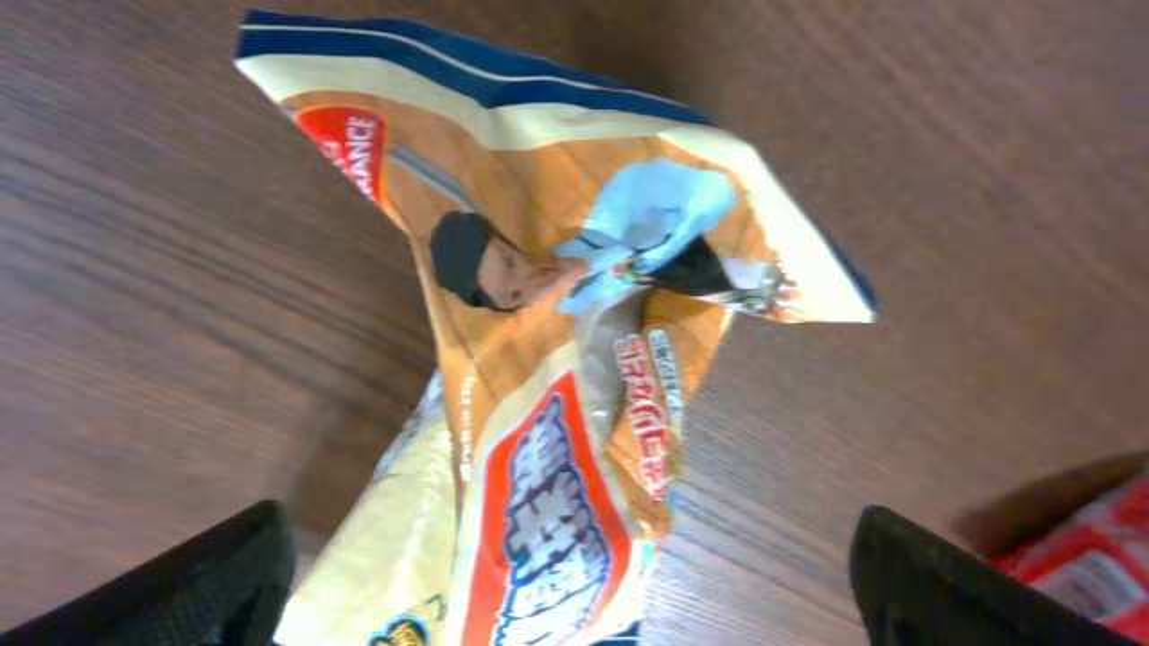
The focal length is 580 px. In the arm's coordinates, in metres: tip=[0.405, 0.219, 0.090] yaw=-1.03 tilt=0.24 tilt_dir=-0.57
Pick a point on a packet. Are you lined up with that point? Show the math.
Packet: pixel (604, 225)
Going straight down, the gripper lands at: (563, 519)
Error right in the picture ≈ 0.010 m
Error up in the picture ≈ 0.046 m
Picture right, in the arm's axes = (cos(yaw), sin(yaw)) = (cos(-1.03), sin(-1.03)) = (0.515, -0.857)
Picture up, in the arm's axes = (-sin(yaw), cos(yaw)) = (0.857, 0.515)
Move = error right · picture right + error up · picture up = 0.010 · (0.515, -0.857) + 0.046 · (0.857, 0.515) = (0.045, 0.015) m
Goal = tip + move = (0.405, 0.219) + (0.045, 0.015) = (0.450, 0.234) m
Length of the move = √(0.045² + 0.015²) = 0.047 m
Lined up (within 0.02 m)? 0.047 ≥ 0.02, so no
